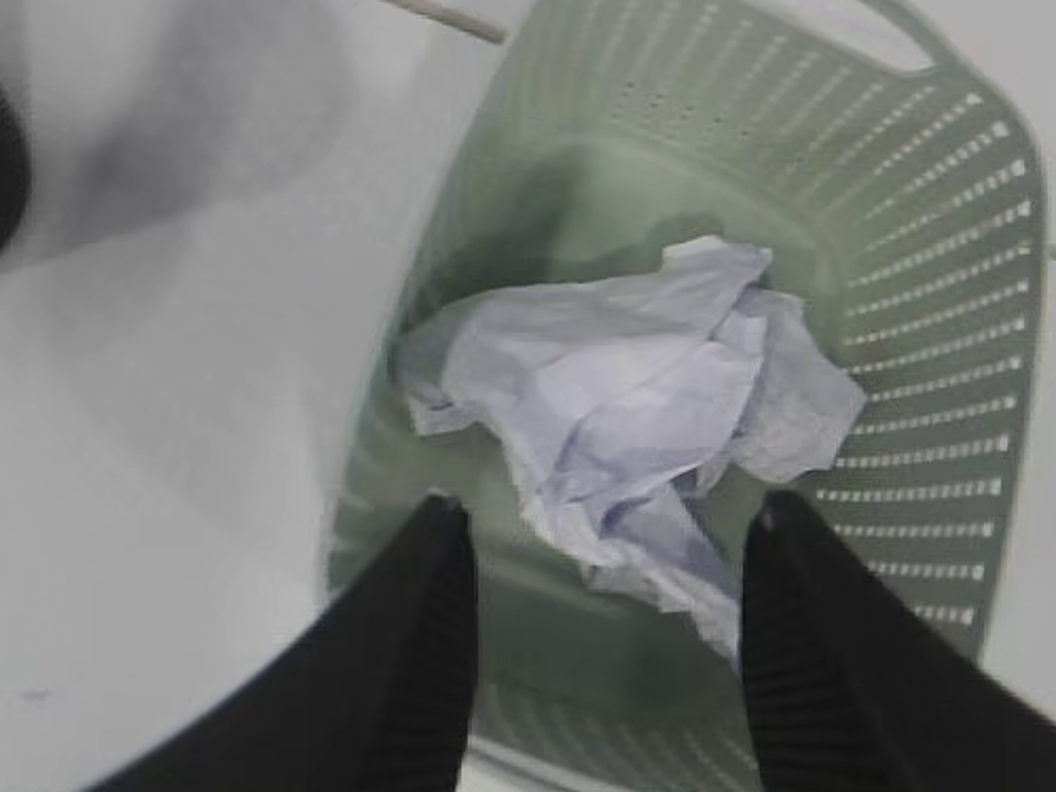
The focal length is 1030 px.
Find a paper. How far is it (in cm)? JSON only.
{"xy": [633, 399], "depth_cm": 26.9}
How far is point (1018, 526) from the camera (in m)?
0.361
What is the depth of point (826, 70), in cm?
30.1
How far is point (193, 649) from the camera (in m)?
0.280
